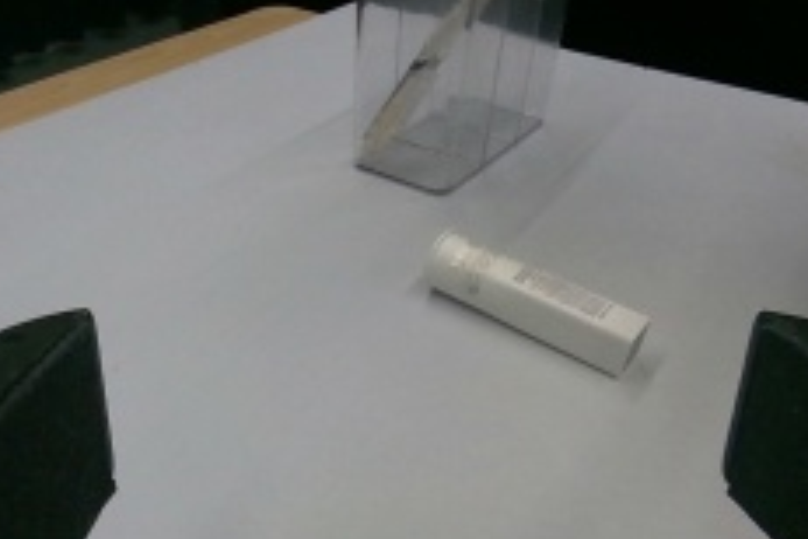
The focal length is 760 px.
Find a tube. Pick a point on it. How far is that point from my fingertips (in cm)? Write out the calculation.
Where the fingertips would meet: pixel (431, 399), depth ≈ 11.2 cm
Tube: pixel (536, 295), depth ≈ 29.3 cm
Forward = object depth - fingertip depth = 29.3 - 11.2 = 18.1 cm
Right of the fingertips ≈ 5.7 cm
Down from the fingertips ≈ -3.7 cm
Straight-line distance = √(forward² + right² + down²) = √(18.1² + 5.7² + (-3.7)²) = 19.3 cm
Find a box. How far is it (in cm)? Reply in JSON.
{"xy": [463, 71], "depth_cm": 36.3}
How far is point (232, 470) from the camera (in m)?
0.249
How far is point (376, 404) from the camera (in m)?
0.275
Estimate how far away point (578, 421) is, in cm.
27.0
